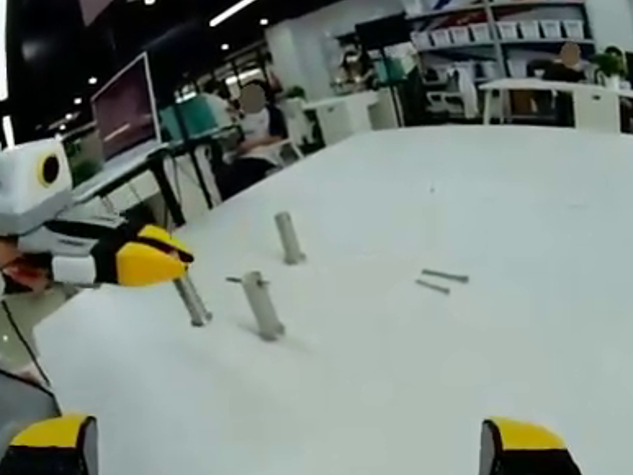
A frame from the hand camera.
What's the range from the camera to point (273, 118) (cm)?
approximately 261.9cm
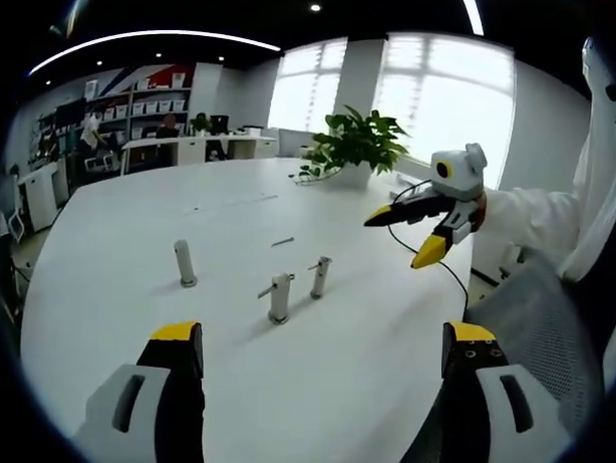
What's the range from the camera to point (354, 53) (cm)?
approximately 218.6cm
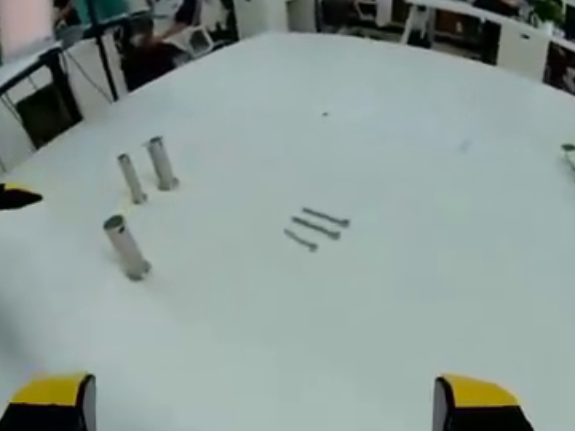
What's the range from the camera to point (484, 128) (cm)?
approximately 47.9cm
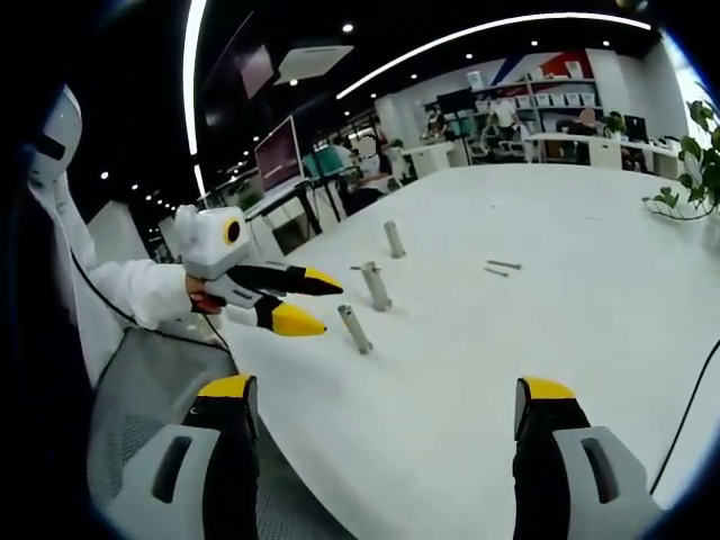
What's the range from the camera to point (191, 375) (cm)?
approximately 22.5cm
